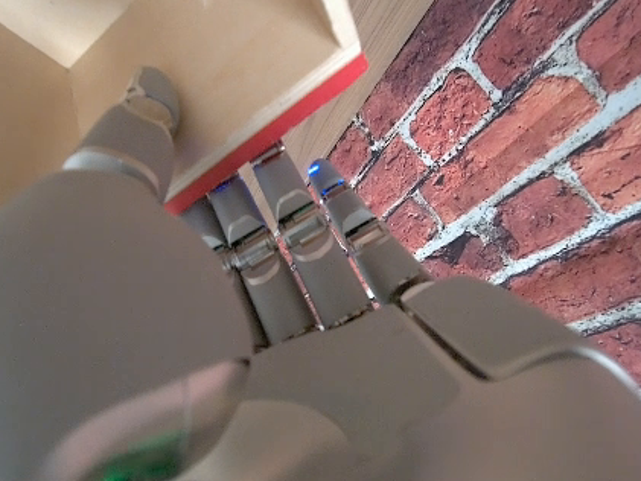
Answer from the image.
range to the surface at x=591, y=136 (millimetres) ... 335
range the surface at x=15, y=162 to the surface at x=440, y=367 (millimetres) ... 144
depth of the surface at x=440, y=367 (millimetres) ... 62
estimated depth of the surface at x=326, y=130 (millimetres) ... 479
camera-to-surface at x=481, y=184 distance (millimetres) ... 416
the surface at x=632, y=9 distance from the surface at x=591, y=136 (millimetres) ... 89
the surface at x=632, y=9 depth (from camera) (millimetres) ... 296
